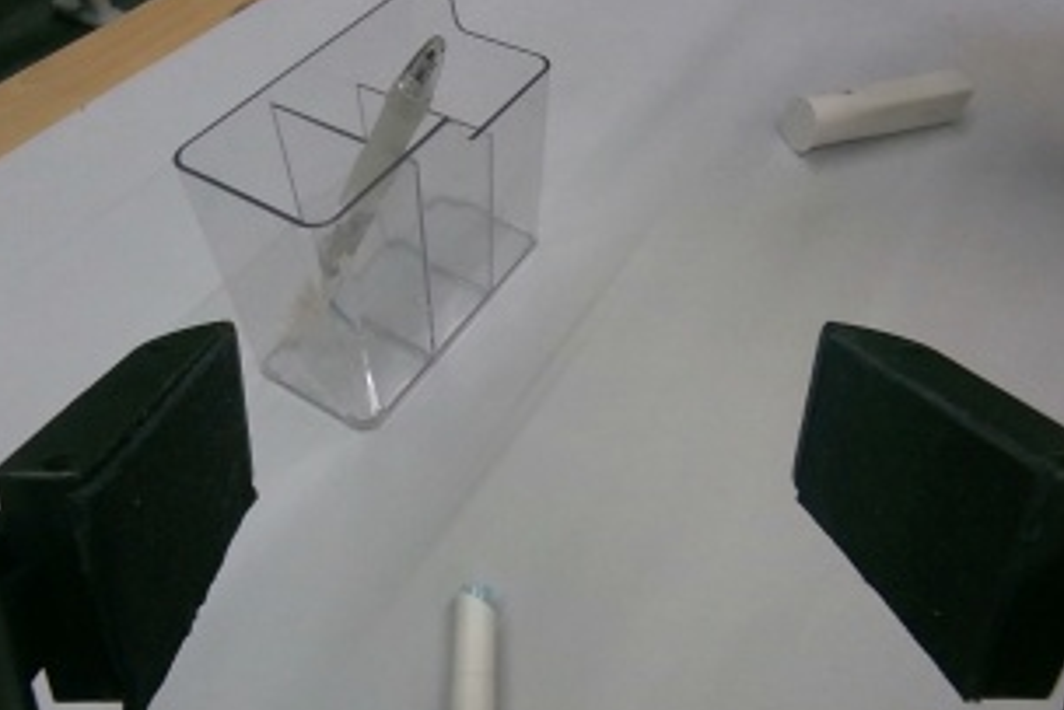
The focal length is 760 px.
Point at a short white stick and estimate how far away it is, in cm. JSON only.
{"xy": [880, 106], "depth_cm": 36.1}
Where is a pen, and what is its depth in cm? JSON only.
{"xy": [474, 701], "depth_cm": 21.7}
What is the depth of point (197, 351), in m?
0.09
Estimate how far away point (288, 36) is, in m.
0.46
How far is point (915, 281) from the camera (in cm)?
31.9
